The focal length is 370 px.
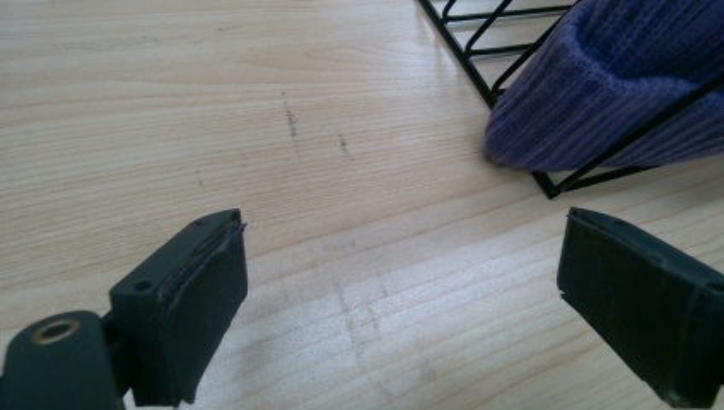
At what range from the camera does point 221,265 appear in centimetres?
8.0

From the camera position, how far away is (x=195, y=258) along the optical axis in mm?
73

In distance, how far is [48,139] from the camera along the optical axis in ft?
0.51

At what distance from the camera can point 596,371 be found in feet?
0.44

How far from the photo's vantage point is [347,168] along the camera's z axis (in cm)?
16.7

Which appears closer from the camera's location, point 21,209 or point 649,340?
point 649,340

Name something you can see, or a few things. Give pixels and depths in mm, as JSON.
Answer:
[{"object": "beanie", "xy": [617, 87], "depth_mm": 124}]

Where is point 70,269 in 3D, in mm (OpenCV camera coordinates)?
(-104, 23, 131)

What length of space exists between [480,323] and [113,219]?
0.15m

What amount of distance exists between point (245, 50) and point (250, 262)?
0.393 feet

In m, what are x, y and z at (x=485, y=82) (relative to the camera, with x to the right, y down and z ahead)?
(0.068, -0.068, 0.205)

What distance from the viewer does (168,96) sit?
17.5cm

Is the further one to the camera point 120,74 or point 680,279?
point 120,74

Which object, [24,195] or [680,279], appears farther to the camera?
[24,195]

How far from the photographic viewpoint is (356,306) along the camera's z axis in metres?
0.14

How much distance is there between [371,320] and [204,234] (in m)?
0.07

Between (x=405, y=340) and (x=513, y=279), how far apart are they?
52 mm

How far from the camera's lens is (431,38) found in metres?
0.22
